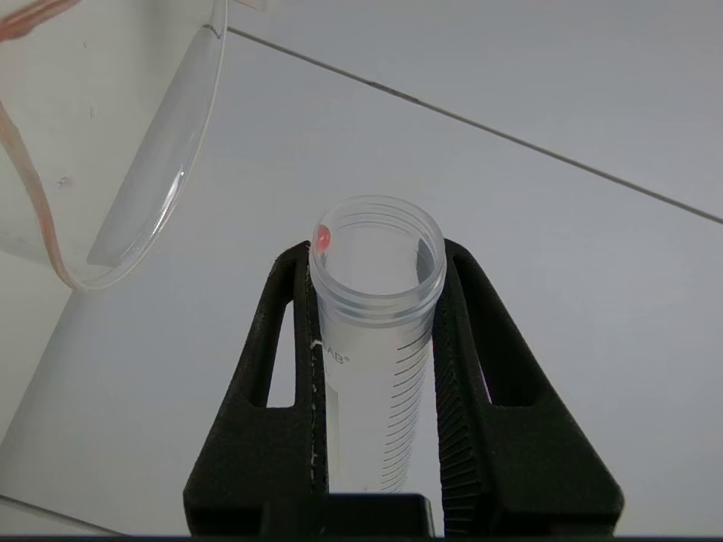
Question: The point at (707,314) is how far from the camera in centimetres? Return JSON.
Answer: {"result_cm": 43.7}

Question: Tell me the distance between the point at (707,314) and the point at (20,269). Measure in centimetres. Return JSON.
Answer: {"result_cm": 51.5}

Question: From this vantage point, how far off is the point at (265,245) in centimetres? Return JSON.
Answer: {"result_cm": 38.3}

